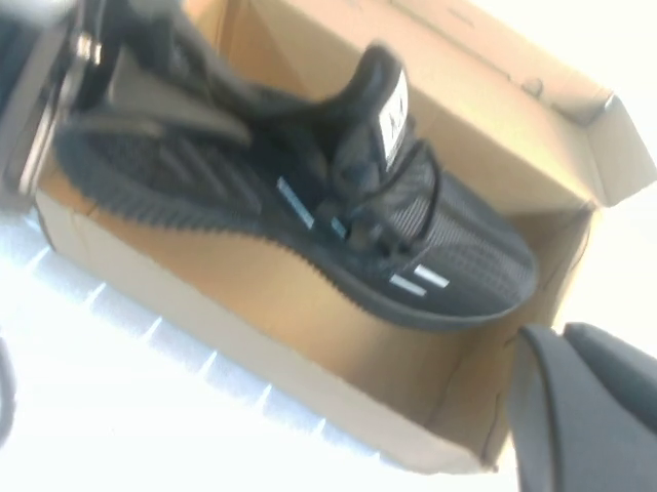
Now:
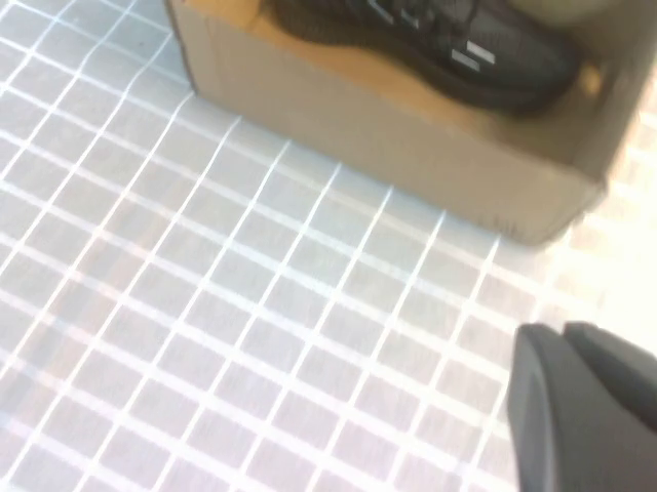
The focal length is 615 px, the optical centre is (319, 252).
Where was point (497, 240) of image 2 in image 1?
[376, 455]
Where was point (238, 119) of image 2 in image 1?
[103, 285]
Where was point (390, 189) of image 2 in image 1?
[269, 387]
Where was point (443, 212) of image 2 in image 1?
[323, 420]
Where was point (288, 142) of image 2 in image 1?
[160, 320]
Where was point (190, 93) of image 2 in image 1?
[46, 248]
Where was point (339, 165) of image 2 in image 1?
[214, 353]
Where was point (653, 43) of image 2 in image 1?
[550, 291]
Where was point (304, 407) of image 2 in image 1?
out of view
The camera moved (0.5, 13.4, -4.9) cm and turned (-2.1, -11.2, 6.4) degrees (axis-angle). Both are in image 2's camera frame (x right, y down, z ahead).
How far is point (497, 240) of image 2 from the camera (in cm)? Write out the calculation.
Match in image 1: (376, 455)
Lens distortion: small
Corrected for the turn = (376, 455) rotated by (2.1, 11.2, -6.4) degrees = (522, 424)
Shift in y = 424 - 240 = 184 px
Pixels from centre = 424 - 252 = 172 px
Depth = (focal length · move down - pixels from centre · move ahead) / shift = (615 · 13.4 - 172 · (-4.9)) / 184 = (8241 - (-842.8)) / 184 = 9083.8 / 184 = 49.4 cm
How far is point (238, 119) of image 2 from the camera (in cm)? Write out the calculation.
Match in image 1: (103, 285)
Lens distortion: small
Corrected for the turn = (103, 285) rotated by (2.1, 11.2, -6.4) degrees = (234, 278)
Shift in y = 278 - 119 = 159 px
Pixels from centre = 278 - 252 = 26 px
Depth = (focal length · move down - pixels from centre · move ahead) / shift = (615 · 13.4 - 26 · (-4.9)) / 159 = (8241 - (-127.4)) / 159 = 8368.4 / 159 = 52.6 cm
